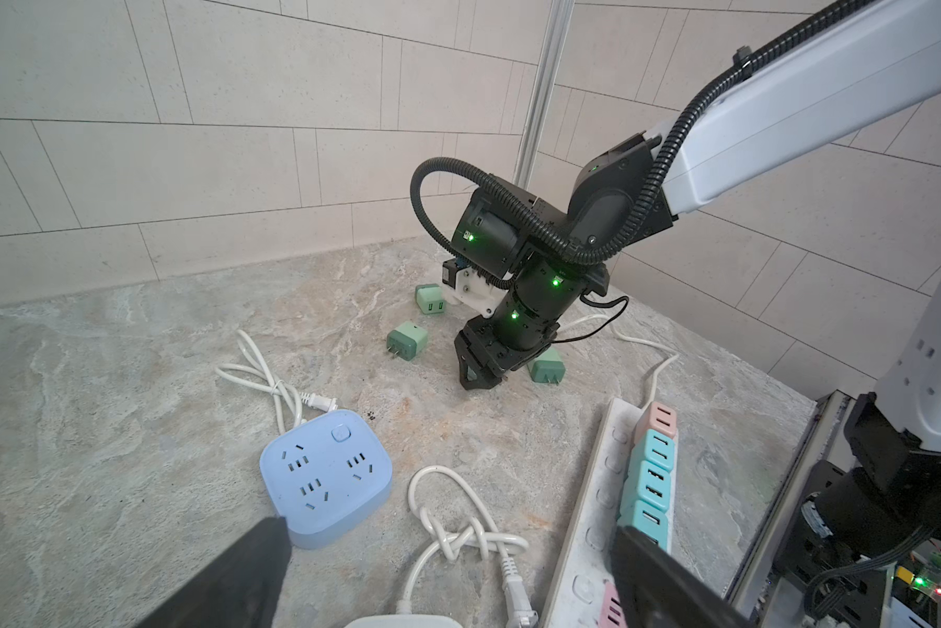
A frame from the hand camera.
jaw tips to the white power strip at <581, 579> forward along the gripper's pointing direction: 10 cm
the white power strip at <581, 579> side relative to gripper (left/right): right
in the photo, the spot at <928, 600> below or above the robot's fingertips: below
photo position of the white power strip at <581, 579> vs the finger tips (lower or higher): lower
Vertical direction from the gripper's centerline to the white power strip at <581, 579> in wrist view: down
